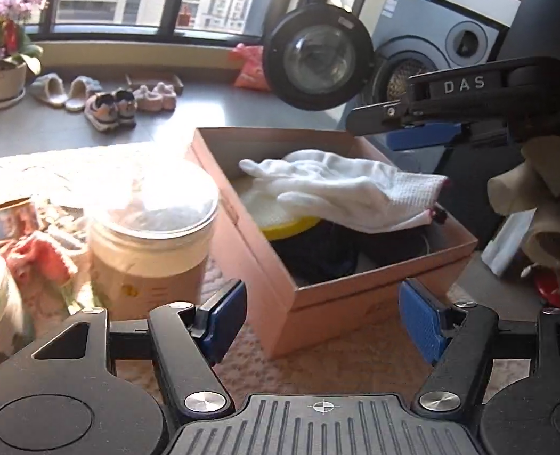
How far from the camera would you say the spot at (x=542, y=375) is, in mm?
~60 millimetres.
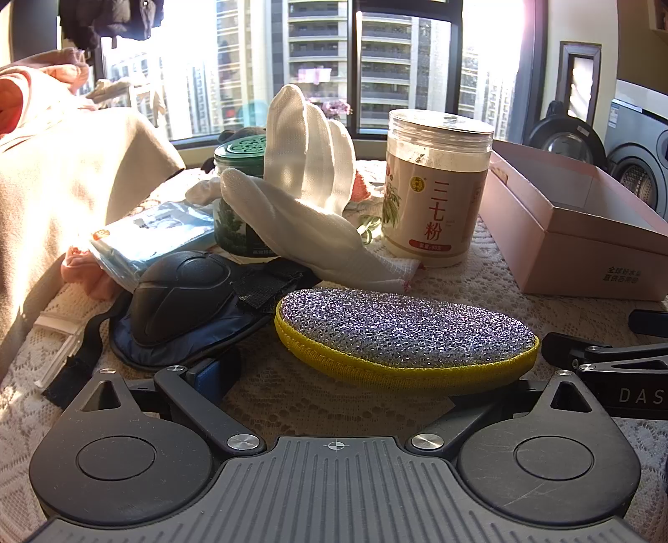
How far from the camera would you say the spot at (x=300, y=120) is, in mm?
~162 millimetres.
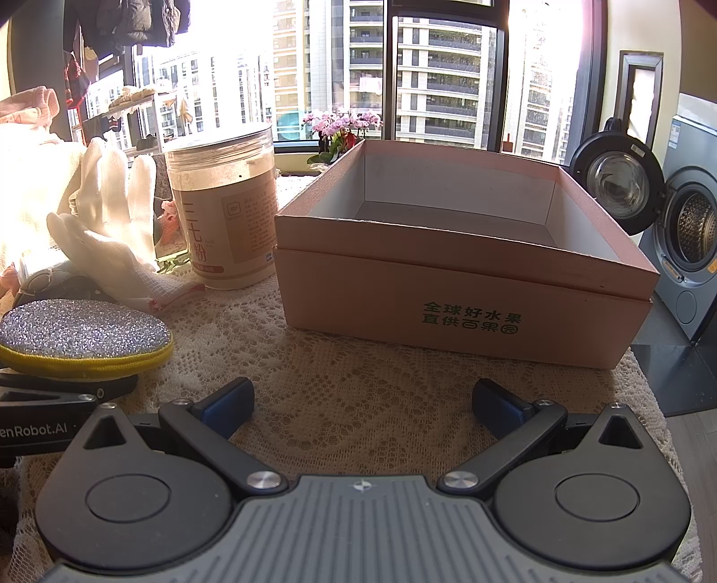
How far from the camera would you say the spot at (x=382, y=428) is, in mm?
~130 millimetres.
